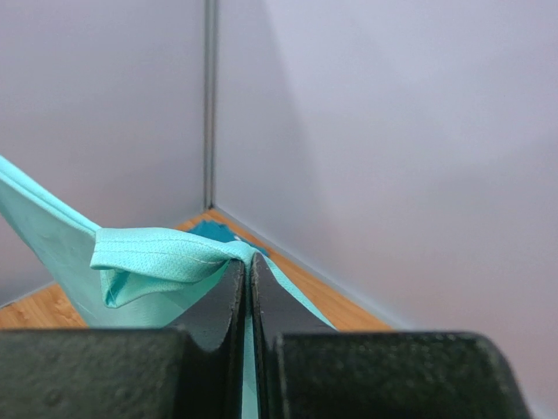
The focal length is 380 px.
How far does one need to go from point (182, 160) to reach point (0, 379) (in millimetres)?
1082

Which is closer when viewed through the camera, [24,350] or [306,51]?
[24,350]

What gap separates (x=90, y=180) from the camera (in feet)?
2.850

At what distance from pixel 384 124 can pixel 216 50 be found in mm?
497

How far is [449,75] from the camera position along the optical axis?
0.658m

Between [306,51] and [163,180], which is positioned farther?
[163,180]

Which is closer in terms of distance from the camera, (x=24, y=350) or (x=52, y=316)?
(x=24, y=350)

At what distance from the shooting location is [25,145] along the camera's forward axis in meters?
0.724

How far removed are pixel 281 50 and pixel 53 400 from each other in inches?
35.84

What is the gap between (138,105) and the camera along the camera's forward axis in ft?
2.879

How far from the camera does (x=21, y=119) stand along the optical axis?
27.37 inches

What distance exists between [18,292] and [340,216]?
79.1 cm

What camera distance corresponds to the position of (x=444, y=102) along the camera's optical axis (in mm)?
680

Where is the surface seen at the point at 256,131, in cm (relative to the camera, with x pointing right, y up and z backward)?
(-6.1, 20.7, -99.8)

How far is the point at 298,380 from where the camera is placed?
1.20 inches

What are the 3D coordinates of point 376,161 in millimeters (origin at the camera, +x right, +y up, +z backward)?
(204, 102, -809)

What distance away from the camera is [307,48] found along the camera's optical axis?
2.665 feet

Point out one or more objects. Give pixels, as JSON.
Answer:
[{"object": "mint-aqua t-shirt", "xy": [60, 245]}]
